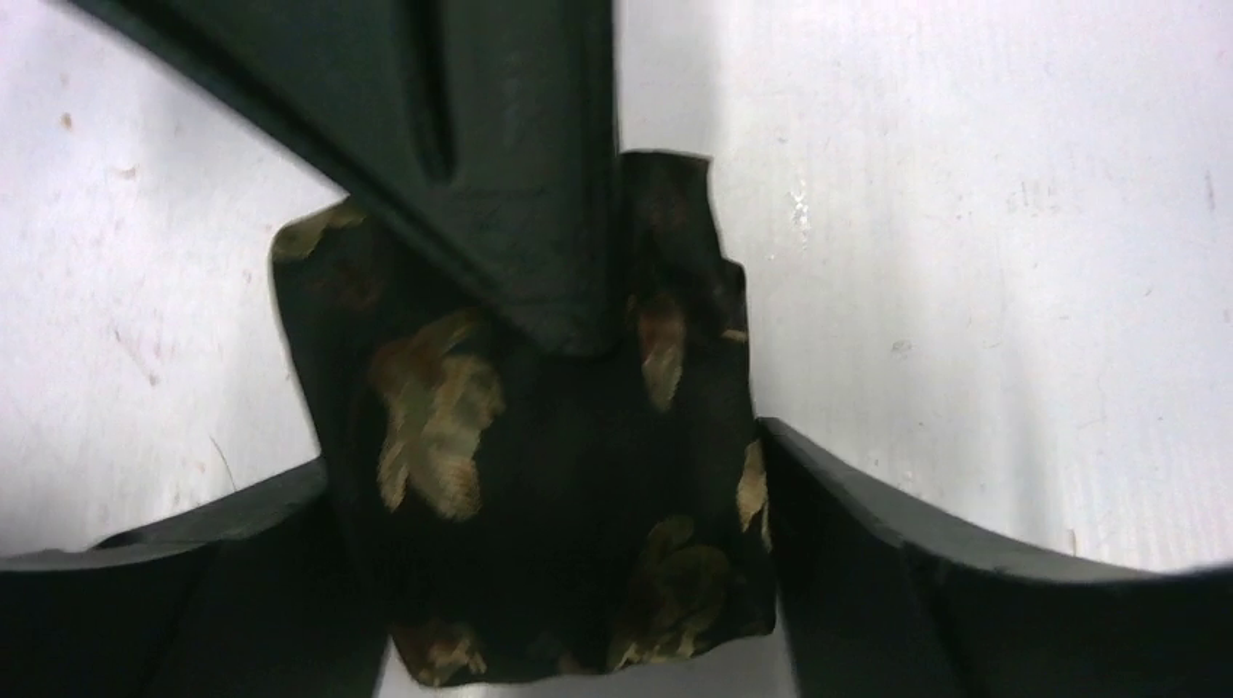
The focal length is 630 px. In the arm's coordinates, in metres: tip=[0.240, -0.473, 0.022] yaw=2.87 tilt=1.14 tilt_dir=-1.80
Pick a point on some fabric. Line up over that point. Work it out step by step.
Fabric: pixel (550, 479)
Where the gripper would land: (591, 428)
Error right in the picture ≈ 0.001 m
Error up in the picture ≈ -0.015 m
Picture right, in the arm's axes = (cos(yaw), sin(yaw)) = (cos(2.87), sin(2.87)) = (-0.963, 0.268)
Picture up, in the arm's axes = (-sin(yaw), cos(yaw)) = (-0.268, -0.963)
Move = error right × picture right + error up × picture up = 0.001 × (-0.963, 0.268) + (-0.015) × (-0.268, -0.963) = (0.003, 0.015) m
Goal = tip + move = (0.240, -0.473) + (0.003, 0.015) = (0.243, -0.458) m
Distance to move = √(0.003² + 0.015²) = 0.015 m
Lined up already (within 0.02 m)? 0.015 < 0.02, so yes
